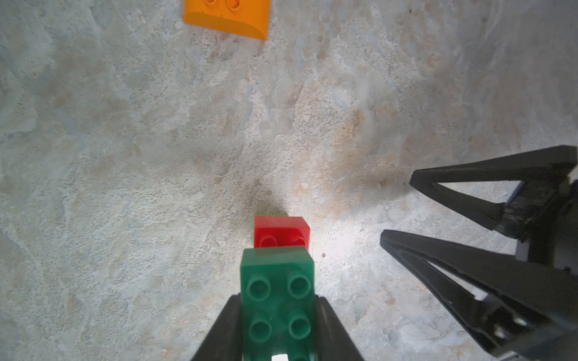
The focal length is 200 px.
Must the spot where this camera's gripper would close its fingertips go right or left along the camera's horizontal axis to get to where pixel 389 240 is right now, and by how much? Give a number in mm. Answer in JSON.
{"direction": "right", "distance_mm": 74}

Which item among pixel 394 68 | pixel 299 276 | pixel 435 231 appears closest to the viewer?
pixel 299 276

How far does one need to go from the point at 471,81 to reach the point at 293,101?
0.531 feet

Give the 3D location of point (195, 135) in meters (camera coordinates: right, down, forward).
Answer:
(-0.070, -0.041, 0.165)

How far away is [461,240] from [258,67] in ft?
0.840

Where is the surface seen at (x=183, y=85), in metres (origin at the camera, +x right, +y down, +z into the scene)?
(-0.075, -0.075, 0.155)

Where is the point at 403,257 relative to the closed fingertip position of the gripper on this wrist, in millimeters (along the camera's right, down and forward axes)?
(84, -7, 42)

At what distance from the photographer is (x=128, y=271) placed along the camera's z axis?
0.592 feet

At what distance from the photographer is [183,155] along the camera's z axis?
16.7cm

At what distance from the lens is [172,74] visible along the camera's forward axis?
15.2 cm

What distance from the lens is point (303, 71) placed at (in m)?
0.162

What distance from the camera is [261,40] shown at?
0.507 feet

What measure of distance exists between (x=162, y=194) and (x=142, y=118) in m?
0.058

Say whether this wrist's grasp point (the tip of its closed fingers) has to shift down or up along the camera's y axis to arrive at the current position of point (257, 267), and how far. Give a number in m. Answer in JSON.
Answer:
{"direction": "up", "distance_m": 0.023}

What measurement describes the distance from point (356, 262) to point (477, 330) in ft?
0.321

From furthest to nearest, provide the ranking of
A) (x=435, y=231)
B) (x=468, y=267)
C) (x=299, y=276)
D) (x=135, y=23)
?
(x=435, y=231), (x=135, y=23), (x=468, y=267), (x=299, y=276)

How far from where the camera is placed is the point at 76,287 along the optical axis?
0.585ft

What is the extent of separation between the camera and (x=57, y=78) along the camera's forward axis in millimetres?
145

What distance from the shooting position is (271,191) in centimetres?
18.0

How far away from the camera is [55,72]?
0.470 feet

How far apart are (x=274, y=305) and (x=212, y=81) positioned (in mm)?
153

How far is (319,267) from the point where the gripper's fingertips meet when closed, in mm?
113

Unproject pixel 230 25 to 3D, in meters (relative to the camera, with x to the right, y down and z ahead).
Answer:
(-0.036, -0.110, 0.143)

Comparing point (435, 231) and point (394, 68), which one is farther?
point (435, 231)

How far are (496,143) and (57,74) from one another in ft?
1.223

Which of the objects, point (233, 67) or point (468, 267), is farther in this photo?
point (233, 67)
